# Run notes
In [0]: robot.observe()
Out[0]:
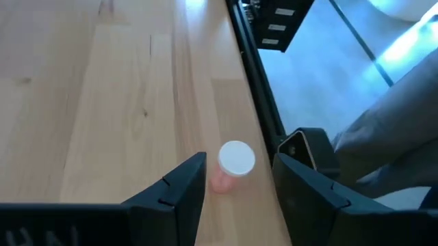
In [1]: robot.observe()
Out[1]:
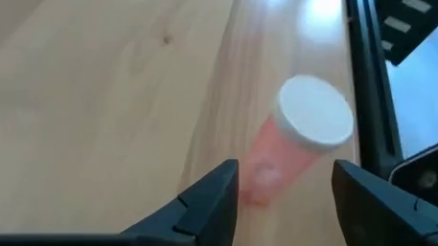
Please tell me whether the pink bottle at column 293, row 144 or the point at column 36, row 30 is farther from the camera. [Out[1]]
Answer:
The point at column 36, row 30
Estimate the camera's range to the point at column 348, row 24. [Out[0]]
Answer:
2180 mm
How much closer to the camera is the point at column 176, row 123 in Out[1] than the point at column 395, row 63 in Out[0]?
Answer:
1795 mm
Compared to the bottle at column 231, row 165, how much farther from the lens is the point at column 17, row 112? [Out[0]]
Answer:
45 mm
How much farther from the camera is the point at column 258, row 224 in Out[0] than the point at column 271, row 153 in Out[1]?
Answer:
93 mm
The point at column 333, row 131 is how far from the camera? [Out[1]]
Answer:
96 mm
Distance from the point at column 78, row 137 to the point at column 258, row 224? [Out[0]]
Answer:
189 mm
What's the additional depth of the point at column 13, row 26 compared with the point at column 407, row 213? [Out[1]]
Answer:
105 mm
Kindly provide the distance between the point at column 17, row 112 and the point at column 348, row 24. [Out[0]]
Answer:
2645 mm
